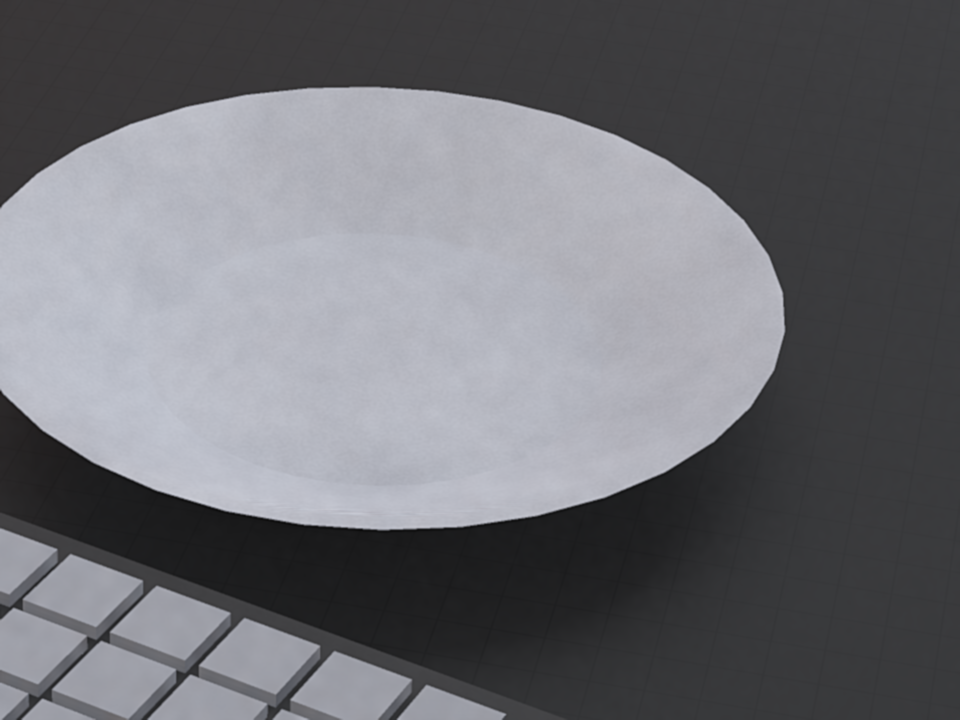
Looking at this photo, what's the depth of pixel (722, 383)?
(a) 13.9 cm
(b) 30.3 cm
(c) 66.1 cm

(c) 66.1 cm

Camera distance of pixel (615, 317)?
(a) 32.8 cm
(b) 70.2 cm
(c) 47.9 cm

(b) 70.2 cm

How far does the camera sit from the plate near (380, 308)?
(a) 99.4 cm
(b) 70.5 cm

(b) 70.5 cm

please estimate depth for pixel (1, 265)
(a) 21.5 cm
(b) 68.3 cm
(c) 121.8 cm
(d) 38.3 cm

(b) 68.3 cm

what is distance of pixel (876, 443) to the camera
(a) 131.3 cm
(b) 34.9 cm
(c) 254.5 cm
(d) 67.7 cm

(d) 67.7 cm

